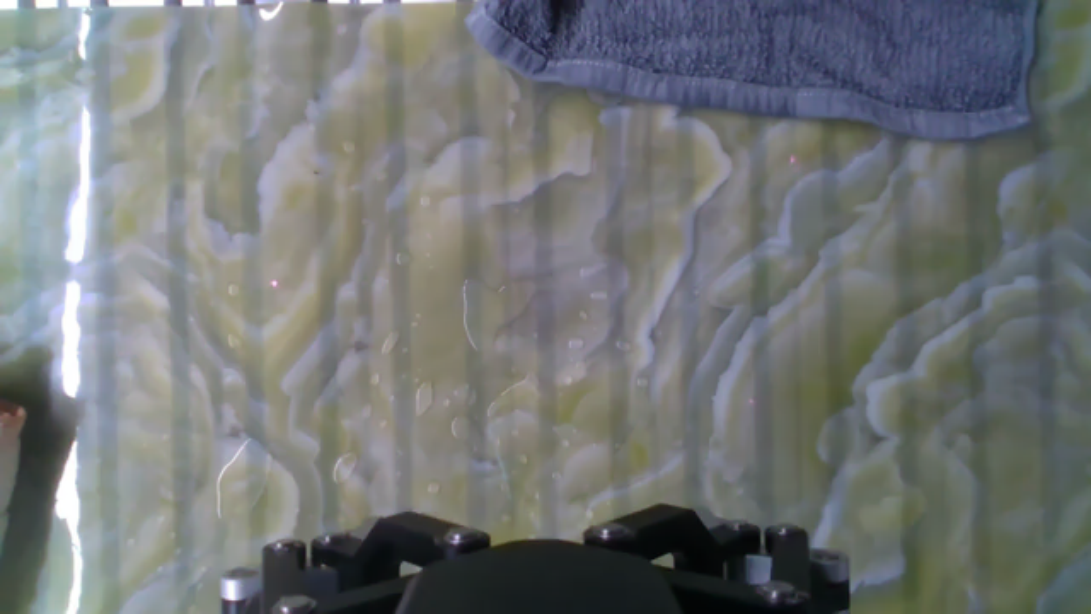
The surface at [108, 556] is 0.000 m above the tabletop.
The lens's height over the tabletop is 0.427 m.
